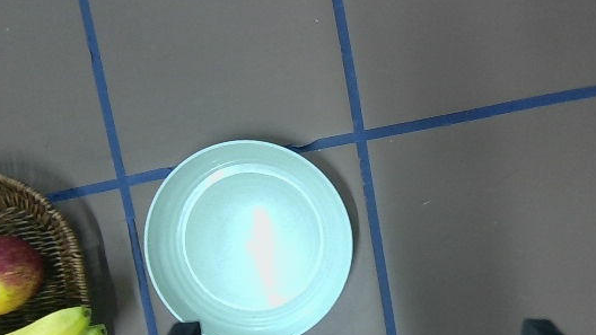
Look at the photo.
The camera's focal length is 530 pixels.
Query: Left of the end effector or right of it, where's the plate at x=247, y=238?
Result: left
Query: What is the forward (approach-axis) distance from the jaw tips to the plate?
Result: approximately 347 mm
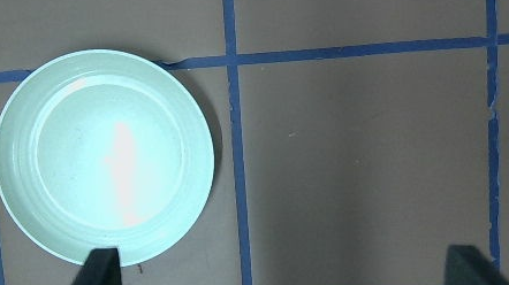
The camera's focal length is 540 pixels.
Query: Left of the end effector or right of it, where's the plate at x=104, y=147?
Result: left
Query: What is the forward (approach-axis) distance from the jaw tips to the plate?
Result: approximately 333 mm
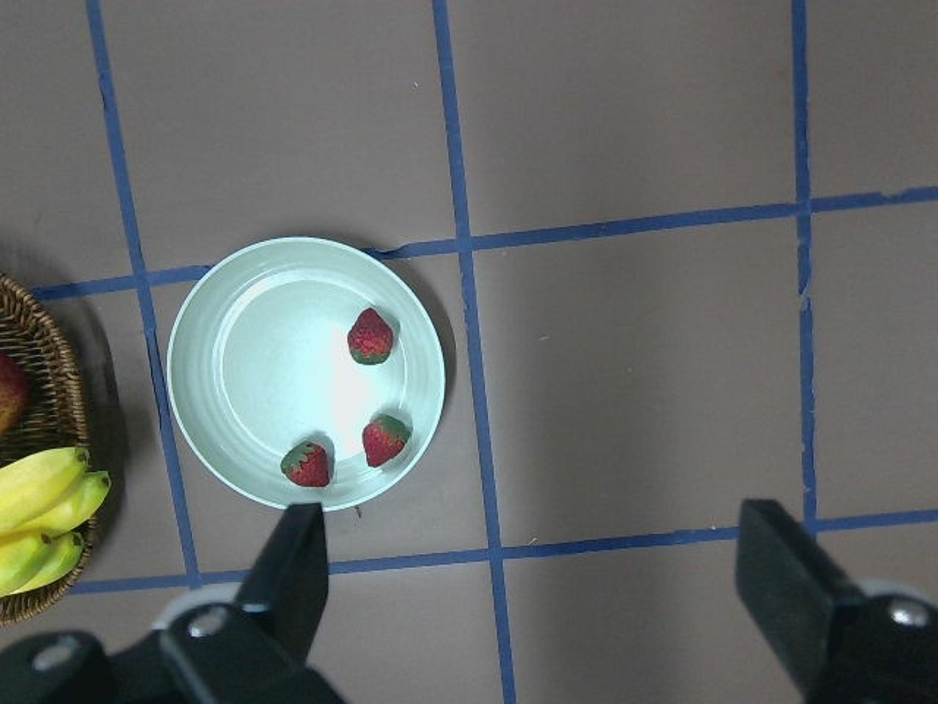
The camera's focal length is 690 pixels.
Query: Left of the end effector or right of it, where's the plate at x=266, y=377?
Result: left
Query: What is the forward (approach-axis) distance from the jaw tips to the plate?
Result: approximately 337 mm
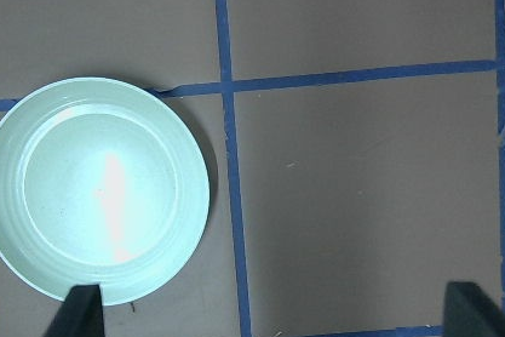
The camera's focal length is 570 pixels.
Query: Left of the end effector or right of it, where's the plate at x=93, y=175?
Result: left
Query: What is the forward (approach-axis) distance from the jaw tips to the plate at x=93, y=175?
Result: approximately 335 mm
